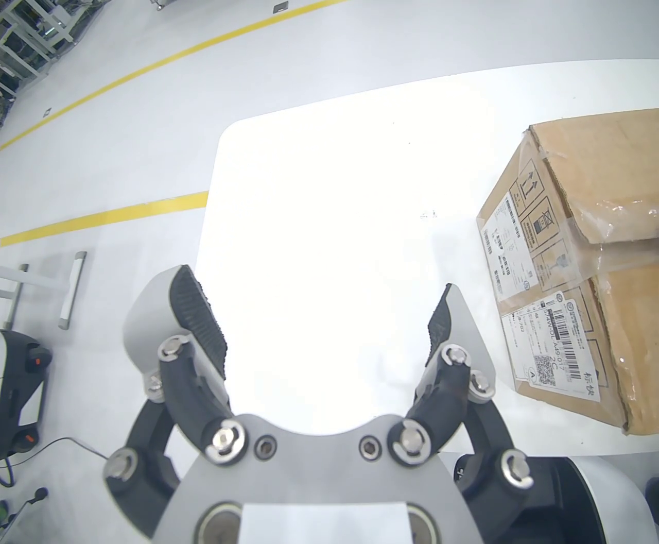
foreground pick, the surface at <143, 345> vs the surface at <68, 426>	surface at <143, 345>
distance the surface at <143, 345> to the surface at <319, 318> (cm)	29.6
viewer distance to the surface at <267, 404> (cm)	35.5
